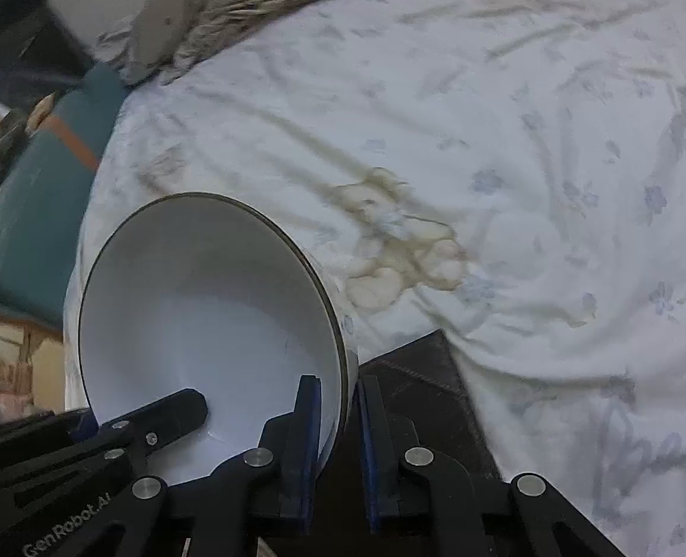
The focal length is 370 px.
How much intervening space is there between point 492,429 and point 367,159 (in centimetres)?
24.2

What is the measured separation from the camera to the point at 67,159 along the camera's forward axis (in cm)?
60.7

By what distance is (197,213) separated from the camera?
125 millimetres

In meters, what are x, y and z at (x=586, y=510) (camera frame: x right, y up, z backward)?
(0.139, -0.128, -0.140)

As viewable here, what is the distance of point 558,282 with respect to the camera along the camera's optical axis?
0.20m

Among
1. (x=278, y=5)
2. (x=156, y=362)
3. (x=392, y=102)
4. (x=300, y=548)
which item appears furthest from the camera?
(x=278, y=5)

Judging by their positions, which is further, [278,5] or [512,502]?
[278,5]

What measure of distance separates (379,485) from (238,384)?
0.316 ft

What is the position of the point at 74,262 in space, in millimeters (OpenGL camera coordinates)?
(-502, 36, -553)

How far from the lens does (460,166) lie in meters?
0.27

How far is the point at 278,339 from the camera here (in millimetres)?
146

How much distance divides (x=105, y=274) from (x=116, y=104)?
1052mm

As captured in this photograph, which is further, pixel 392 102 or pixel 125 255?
pixel 392 102

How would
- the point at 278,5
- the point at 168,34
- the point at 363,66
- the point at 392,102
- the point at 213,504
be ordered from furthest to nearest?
1. the point at 168,34
2. the point at 278,5
3. the point at 363,66
4. the point at 392,102
5. the point at 213,504

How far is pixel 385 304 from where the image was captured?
0.27m

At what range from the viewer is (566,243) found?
211 mm

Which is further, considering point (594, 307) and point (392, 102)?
point (392, 102)

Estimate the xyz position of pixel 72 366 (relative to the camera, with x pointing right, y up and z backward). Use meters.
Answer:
(-0.405, -0.127, -0.427)

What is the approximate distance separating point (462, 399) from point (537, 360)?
55 millimetres

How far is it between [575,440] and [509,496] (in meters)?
0.15

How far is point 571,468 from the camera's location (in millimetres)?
158

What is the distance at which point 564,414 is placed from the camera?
0.17 meters

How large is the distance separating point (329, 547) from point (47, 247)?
0.65 metres
